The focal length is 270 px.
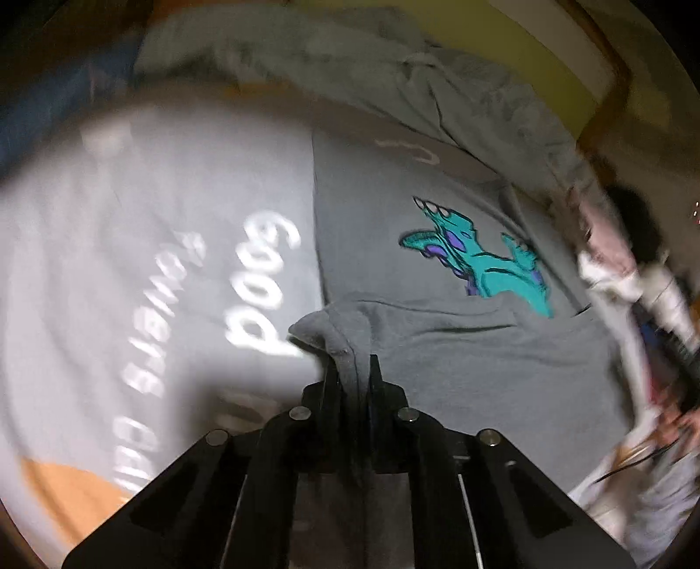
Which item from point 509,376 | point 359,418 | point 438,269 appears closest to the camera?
point 359,418

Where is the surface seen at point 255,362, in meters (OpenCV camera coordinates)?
(-0.045, 0.034, 0.123)

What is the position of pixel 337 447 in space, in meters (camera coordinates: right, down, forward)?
(-0.003, 0.046, 0.071)

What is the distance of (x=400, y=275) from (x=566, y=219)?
1.570ft

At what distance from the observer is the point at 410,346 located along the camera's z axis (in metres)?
0.150

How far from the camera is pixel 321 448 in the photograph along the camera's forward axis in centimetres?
6.9

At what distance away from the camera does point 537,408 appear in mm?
158

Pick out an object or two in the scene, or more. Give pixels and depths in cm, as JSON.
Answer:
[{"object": "grey shirt", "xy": [459, 350], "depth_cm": 16.0}]

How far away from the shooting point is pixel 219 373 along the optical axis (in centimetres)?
11.3

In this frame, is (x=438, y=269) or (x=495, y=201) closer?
(x=438, y=269)

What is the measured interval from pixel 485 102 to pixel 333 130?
0.610 m

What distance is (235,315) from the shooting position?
13.2 centimetres

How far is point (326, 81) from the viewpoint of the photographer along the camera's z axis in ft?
1.364

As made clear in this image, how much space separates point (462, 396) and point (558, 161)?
0.809 metres

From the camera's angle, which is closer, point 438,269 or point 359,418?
point 359,418

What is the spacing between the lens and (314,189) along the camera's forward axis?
21.7 centimetres

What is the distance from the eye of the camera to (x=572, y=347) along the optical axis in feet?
0.738

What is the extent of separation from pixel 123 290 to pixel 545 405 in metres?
0.308
